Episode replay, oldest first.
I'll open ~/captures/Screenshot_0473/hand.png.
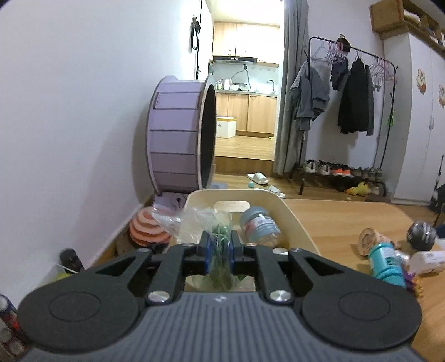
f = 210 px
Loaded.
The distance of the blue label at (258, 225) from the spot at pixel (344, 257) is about 15 centimetres.
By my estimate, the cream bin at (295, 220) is 24 centimetres from the camera.
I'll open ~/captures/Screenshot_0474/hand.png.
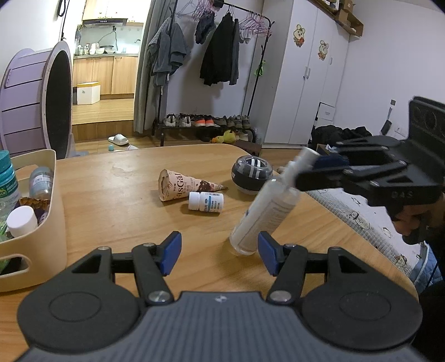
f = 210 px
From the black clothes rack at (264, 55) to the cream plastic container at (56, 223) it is 235 centimetres.
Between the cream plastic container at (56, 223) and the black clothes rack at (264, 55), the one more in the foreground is the cream plastic container.
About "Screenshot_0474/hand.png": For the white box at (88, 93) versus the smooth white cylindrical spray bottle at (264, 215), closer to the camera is the smooth white cylindrical spray bottle.
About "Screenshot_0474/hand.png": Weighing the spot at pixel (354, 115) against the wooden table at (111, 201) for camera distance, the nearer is the wooden table at (111, 201).
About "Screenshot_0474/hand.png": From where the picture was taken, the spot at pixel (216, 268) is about 21 centimetres away.
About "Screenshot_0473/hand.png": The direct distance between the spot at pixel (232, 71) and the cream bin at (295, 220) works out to 391 centimetres.
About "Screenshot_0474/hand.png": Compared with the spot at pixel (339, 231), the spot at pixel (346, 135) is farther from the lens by 103 centimetres.
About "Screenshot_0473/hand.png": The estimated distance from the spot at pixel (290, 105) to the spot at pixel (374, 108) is 107 centimetres.
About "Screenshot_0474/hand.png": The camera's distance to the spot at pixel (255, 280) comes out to 20 centimetres.
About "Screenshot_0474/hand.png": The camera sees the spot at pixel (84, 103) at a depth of 239 centimetres.
